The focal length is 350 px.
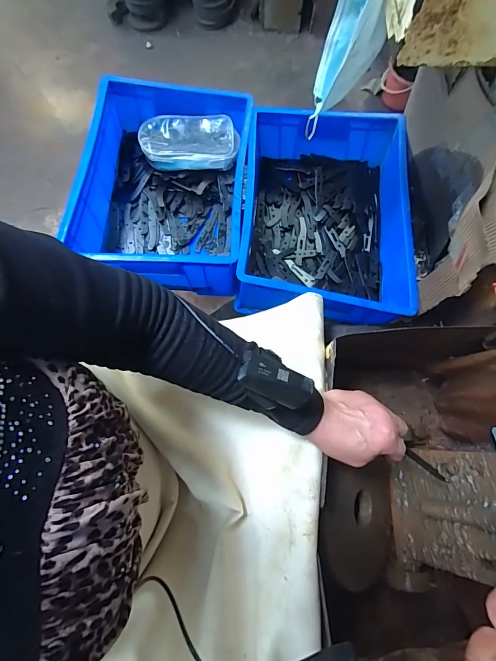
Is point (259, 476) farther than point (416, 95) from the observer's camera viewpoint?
No

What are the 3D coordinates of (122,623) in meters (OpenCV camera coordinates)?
(-0.091, 0.213, 0.252)

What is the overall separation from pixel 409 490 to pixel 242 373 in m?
0.38

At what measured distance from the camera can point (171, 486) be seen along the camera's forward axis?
1.459 feet

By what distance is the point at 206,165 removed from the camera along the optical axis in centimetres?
72.1

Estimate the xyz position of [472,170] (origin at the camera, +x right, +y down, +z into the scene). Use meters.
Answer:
(0.324, -0.231, 0.501)

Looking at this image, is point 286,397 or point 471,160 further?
point 471,160

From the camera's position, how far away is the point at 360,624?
1.723ft

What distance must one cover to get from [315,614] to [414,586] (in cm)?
22.4

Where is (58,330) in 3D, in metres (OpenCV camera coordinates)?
(-0.130, 0.000, 0.237)

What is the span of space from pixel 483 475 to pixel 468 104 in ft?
1.63

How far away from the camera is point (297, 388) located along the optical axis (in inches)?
12.50

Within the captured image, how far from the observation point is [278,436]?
45.2cm

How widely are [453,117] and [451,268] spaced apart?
0.23 meters

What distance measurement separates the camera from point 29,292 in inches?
8.46

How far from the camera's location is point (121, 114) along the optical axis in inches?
28.92

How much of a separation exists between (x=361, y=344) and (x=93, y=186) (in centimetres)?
56.1

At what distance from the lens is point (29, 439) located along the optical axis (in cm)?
21.3

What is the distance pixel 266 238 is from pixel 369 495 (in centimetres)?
50.9

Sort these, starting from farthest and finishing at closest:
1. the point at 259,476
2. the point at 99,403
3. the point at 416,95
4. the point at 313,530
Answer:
the point at 416,95, the point at 259,476, the point at 313,530, the point at 99,403

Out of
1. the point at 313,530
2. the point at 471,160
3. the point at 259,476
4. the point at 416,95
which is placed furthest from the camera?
the point at 416,95

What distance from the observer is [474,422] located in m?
0.52

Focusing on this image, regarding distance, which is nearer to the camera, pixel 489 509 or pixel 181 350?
pixel 181 350
